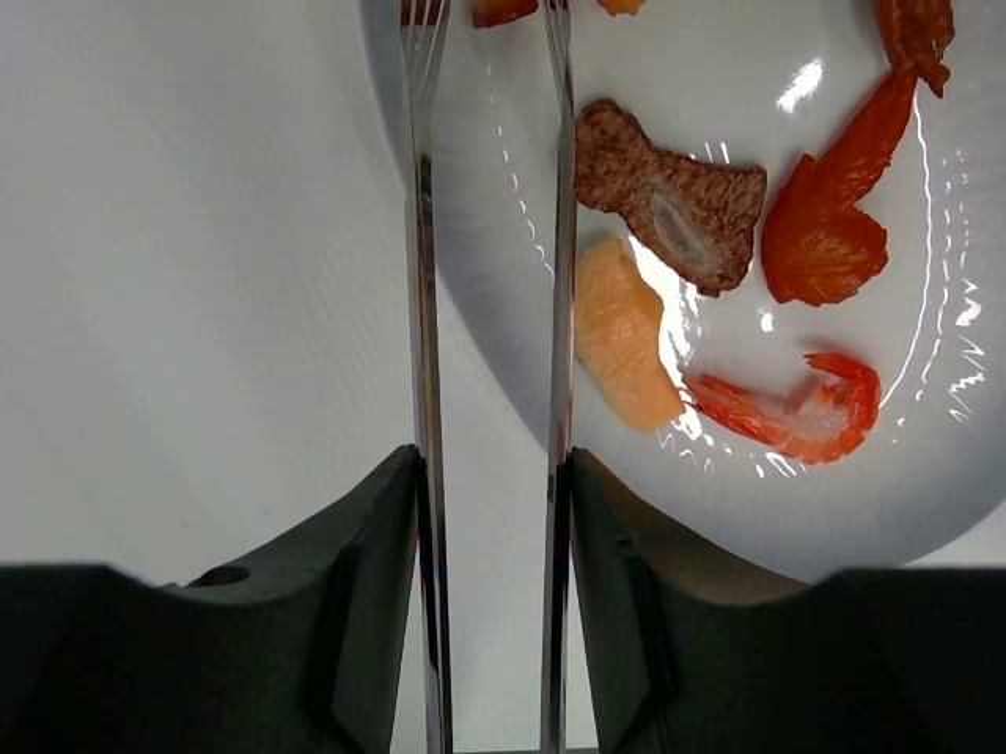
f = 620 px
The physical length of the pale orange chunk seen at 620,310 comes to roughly 8 cm.
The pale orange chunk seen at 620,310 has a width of 3 cm.
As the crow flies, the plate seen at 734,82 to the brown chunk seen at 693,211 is 4 cm.
